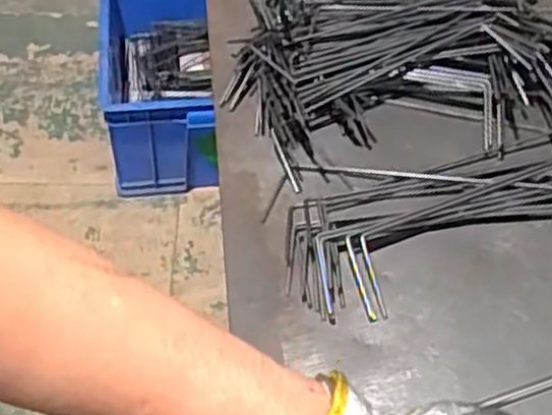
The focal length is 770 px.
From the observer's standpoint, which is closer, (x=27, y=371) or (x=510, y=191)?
(x=27, y=371)

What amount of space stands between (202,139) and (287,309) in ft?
3.157

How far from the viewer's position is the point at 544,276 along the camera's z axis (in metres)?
0.506

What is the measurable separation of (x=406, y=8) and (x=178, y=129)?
0.804 m

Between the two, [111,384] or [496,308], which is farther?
[496,308]

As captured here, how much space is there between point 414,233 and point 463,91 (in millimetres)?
144

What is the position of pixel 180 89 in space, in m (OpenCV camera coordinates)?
(-0.204, -0.253, 1.642)

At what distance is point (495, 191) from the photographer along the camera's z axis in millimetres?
535

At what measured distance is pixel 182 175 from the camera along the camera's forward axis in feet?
4.908

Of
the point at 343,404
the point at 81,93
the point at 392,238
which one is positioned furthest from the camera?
the point at 81,93

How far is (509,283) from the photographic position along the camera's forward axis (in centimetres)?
50.1

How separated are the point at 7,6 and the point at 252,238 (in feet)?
5.400

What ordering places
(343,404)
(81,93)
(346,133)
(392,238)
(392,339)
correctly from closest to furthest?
(343,404)
(392,339)
(392,238)
(346,133)
(81,93)

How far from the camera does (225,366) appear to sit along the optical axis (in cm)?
32.8

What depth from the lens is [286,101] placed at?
0.564 metres

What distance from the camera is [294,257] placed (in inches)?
20.27

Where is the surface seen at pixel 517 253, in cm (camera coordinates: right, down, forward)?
(16.1, 3.1, 51.7)

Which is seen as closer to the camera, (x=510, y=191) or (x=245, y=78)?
(x=510, y=191)

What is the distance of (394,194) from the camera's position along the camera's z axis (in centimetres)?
54.1

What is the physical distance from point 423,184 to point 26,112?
4.309ft

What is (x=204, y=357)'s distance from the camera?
0.323 meters

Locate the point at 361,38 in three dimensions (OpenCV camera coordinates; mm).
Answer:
(69, -137, 622)

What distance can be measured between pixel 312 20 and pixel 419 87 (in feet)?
0.346
